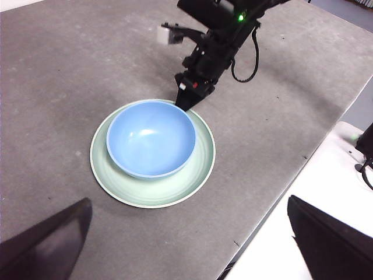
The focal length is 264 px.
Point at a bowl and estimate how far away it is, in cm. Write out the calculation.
Location: (150, 137)
Endpoints: (106, 139), (195, 139)
Size in pixels = 195 - 106 = 89 px
True size ~ 14.4 cm
Distance from the camera = focal length * true size / size in pixels = 264 * 14.4 / 89 = 42.7 cm
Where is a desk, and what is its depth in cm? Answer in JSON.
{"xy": [58, 69], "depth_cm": 55.9}
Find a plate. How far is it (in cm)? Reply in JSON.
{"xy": [197, 175], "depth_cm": 43.9}
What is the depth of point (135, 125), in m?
0.465
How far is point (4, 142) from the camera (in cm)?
43.7
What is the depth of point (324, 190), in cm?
45.7
